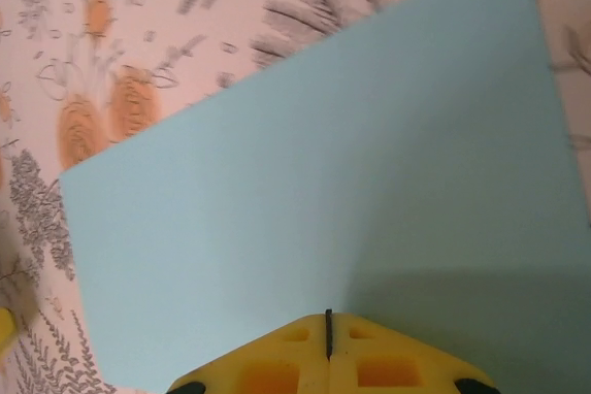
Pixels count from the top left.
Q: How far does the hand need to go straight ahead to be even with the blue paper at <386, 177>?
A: 1.0 cm
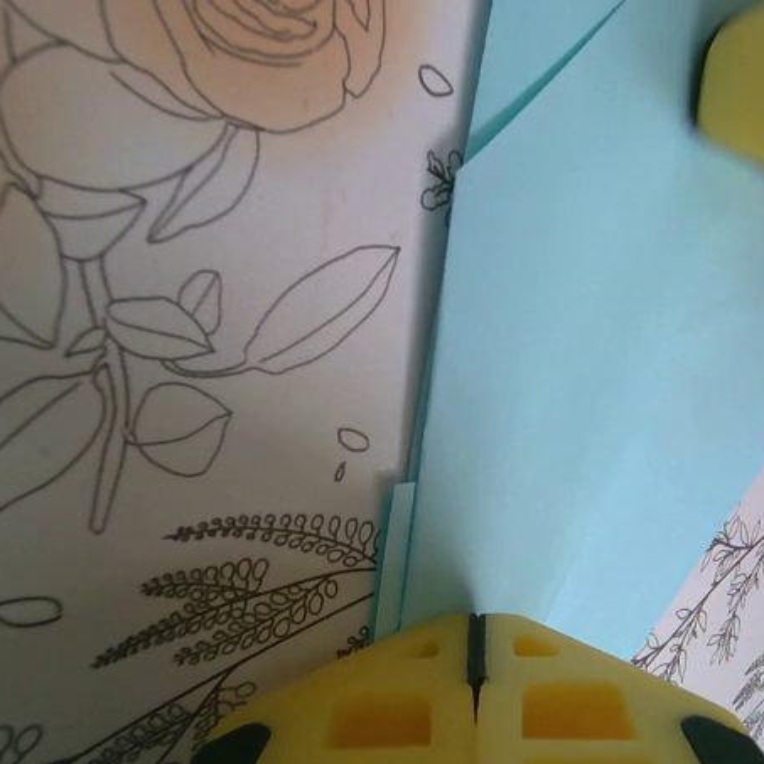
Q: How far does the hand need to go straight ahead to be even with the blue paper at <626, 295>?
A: 2.7 cm
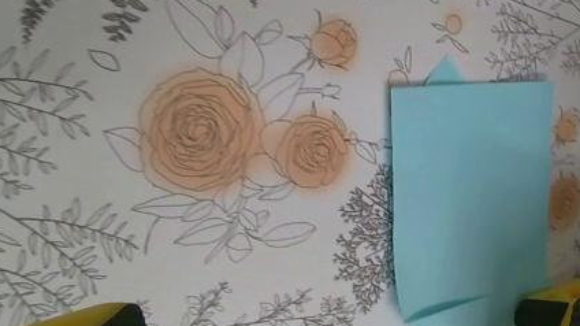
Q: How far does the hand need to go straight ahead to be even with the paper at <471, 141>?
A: 13.8 cm
